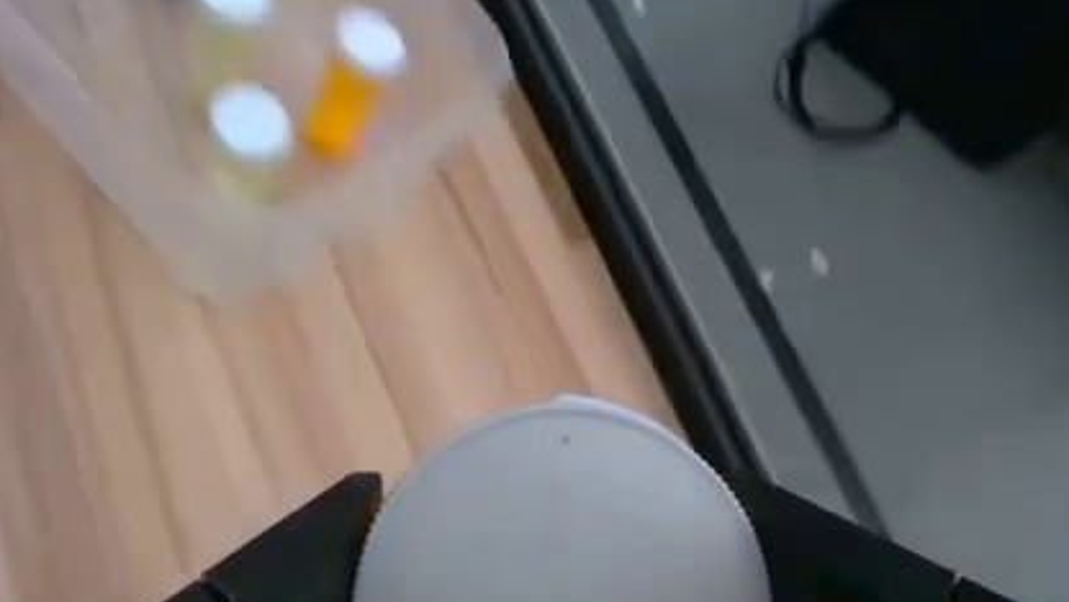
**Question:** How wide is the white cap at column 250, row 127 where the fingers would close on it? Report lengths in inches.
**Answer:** I'd estimate 1.0 inches.

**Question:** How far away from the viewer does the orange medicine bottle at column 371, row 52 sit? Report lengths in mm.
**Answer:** 315 millimetres or so.

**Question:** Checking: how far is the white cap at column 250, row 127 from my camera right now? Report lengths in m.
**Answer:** Roughly 0.282 metres.

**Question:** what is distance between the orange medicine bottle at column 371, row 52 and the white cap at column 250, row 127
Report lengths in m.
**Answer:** About 0.062 metres apart.

